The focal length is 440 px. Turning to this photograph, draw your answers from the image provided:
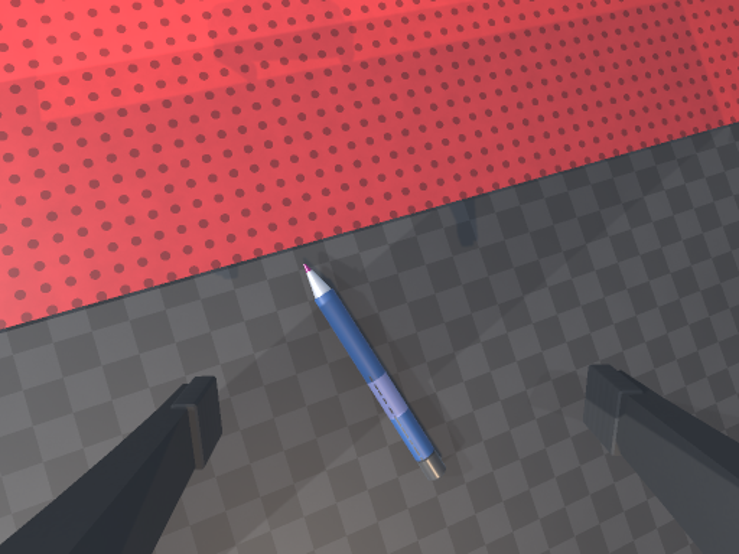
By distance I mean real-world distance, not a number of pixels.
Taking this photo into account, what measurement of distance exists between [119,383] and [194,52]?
88.5cm

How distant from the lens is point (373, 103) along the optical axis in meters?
0.949

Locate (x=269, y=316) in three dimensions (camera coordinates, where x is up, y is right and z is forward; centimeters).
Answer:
(-1.9, -4.7, 20.8)

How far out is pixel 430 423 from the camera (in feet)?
0.715

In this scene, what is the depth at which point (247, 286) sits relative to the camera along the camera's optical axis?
208 mm

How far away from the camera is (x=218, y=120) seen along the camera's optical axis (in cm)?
88.1

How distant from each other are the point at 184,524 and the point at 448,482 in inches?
4.77

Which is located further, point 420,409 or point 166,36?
point 166,36

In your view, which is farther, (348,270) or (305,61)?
(305,61)

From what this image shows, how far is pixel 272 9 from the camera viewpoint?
0.928 m

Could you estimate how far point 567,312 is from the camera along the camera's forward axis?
0.239 meters

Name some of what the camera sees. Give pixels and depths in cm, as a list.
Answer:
- pen (375,377): 20.5 cm

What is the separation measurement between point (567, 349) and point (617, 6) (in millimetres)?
1234

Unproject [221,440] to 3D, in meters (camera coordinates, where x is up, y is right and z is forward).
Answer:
(-0.073, -0.066, 0.198)

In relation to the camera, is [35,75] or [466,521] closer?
[466,521]

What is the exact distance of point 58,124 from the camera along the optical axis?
2.697 feet

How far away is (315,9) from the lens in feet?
3.105

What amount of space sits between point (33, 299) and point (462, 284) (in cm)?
84.8
